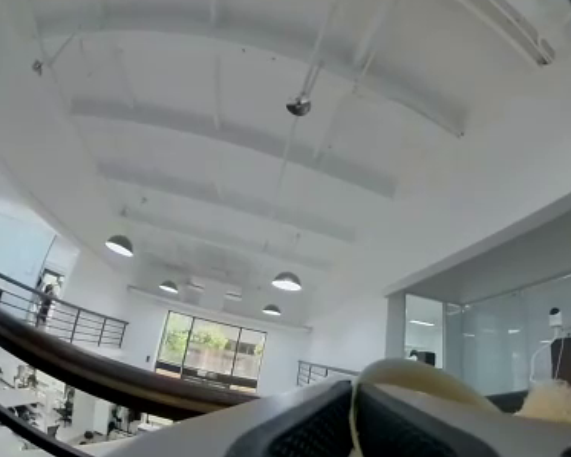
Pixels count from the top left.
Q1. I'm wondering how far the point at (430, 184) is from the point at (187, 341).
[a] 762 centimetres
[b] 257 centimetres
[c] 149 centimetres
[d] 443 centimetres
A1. [a]

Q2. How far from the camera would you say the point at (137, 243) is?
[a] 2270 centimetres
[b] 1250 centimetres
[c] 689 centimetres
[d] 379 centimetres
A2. [c]

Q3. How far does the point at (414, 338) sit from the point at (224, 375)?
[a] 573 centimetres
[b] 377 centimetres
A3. [a]

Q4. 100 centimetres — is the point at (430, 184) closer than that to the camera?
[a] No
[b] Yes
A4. [a]

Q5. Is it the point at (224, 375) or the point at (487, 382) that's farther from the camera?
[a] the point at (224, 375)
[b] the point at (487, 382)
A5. [a]

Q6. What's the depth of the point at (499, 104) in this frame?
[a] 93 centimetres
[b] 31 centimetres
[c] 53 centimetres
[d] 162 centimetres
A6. [d]

